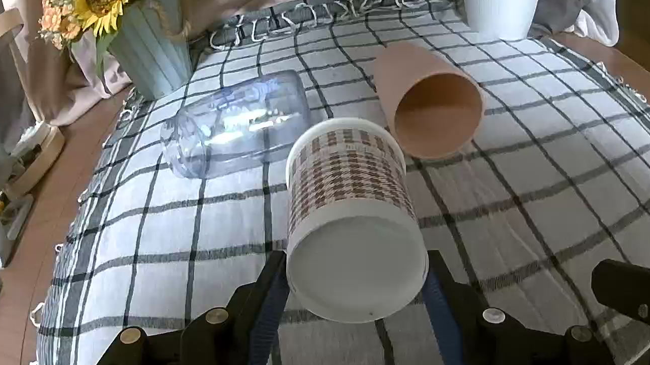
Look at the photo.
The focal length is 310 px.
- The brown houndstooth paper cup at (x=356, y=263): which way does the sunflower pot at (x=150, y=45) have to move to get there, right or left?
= right
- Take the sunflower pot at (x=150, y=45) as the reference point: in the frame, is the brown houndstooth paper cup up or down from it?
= down
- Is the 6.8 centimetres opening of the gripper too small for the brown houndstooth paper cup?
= no
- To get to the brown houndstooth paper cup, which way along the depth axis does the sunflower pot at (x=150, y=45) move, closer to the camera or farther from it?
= closer
